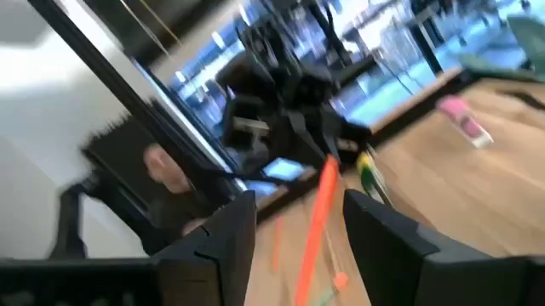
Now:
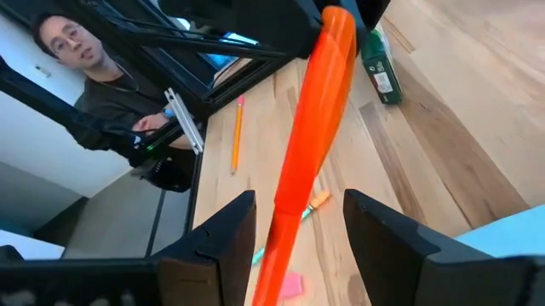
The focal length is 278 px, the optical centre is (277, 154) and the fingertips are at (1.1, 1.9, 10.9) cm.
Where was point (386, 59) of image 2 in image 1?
[377, 185]
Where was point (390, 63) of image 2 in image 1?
[381, 187]
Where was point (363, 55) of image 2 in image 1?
[362, 183]
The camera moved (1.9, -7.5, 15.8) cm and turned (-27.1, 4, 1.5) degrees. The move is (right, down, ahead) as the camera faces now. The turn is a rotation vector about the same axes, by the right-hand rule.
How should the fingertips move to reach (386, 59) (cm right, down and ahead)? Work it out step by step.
In image 1: (377, 185)
Lens distortion: small
Corrected for the turn = (377, 185) rotated by (27.1, -4, -1.5) degrees = (360, 47)
Disparity in x = 360 - 386 = -26 px
Pixels from centre = 360 - 277 = 83 px
Depth = (focal length × move right - pixels from centre × move ahead) / disparity = (278 × 1.9 - 83 × 15.8) / (-26) = (528.2 - 1311.4) / (-26) = -783.2 / (-26) = 30.1 cm
Right of the camera = (x - centre x) × depth / focal length = (386 - 277) × 30.1 / 278 = 11.8 cm
Down from the camera = (y - centre y) × depth / focal length = (59 - 154) × 30.1 / 278 = -10.3 cm
From the fingertips = (right, down, depth) - fingertips = (11.8, -10.3, 30.1) - (1.1, 1.9, 10.9) = (10.7, -12.2, 19.2) cm
Between the fingers? no
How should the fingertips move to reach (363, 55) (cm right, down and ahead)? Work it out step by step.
In image 1: (362, 183)
Lens distortion: small
Corrected for the turn = (362, 183) rotated by (27.1, -4, -1.5) degrees = (345, 45)
Disparity in x = 345 - 363 = -18 px
Pixels from centre = 345 - 277 = 68 px
Depth = (focal length × move right - pixels from centre × move ahead) / disparity = (278 × 1.9 - 68 × 15.8) / (-18) = (528.2 - 1074.4) / (-18) = -546.2 / (-18) = 30.3 cm
Right of the camera = (x - centre x) × depth / focal length = (363 - 277) × 30.3 / 278 = 9.4 cm
Down from the camera = (y - centre y) × depth / focal length = (55 - 154) × 30.3 / 278 = -10.8 cm
From the fingertips = (right, down, depth) - fingertips = (9.4, -10.8, 30.3) - (1.1, 1.9, 10.9) = (8.3, -12.7, 19.4) cm
Between the fingers? no
